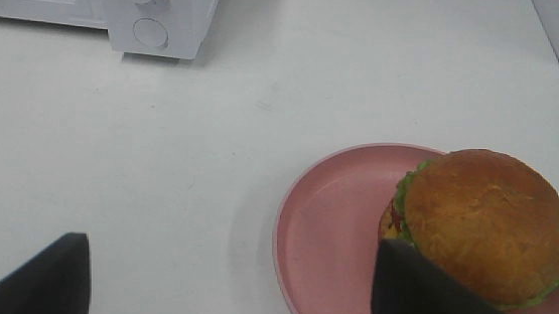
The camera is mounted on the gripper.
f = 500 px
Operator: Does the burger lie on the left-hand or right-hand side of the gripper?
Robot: right
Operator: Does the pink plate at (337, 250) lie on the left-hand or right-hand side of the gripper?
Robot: right
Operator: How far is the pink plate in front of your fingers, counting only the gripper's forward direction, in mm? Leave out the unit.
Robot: 235
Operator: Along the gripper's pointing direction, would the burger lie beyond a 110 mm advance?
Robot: yes
